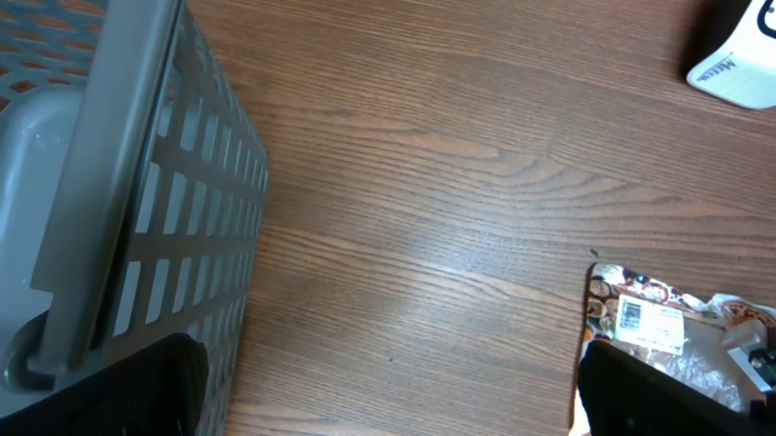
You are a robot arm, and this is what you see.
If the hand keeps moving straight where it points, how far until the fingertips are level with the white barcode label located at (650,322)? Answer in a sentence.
Ignoring sideways offset, the white barcode label located at (650,322) is ahead of the fingertips along the tool axis by 22.1cm.
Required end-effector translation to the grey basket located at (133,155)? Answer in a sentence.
The TCP reaches the grey basket after a tool-frame translation of 7.0cm to the left, 4.1cm up and 3.3cm forward.
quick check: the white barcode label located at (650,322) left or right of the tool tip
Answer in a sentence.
Relative to the end effector, the white barcode label located at (650,322) falls on the right.
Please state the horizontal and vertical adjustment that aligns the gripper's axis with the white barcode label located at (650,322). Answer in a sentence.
Aligning the claw with the white barcode label located at (650,322) in the gripper frame takes 24.8cm to the right and 18.0cm down.
